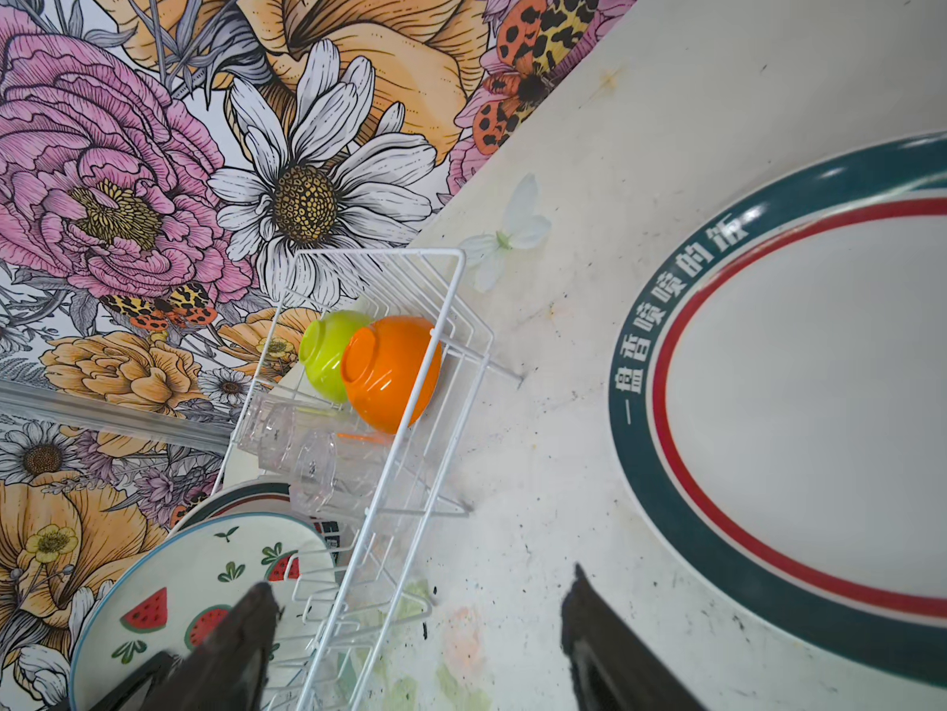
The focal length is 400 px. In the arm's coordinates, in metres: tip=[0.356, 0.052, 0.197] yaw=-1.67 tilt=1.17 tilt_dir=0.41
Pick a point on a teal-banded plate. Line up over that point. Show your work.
Teal-banded plate: at (815, 399)
Where the gripper would land: (690, 593)
Error right in the image ≈ 0.076 m
Error up in the image ≈ 0.073 m
Image right, in the arm's axes = (cos(yaw), sin(yaw)) = (cos(-1.67), sin(-1.67)) = (-0.099, -0.995)
Image up, in the arm's axes = (-sin(yaw), cos(yaw)) = (0.995, -0.099)
Move = error right * image right + error up * image up = 0.076 * (-0.099, -0.995) + 0.073 * (0.995, -0.099) = (0.065, -0.083) m
New position = tip + move = (0.356, 0.052) + (0.065, -0.083) = (0.421, -0.031) m
Length of the move = sqrt(0.065^2 + (-0.083)^2) = 0.105 m
Lined up to begin with (within 0.02 m)? 0.105 >= 0.02, so no
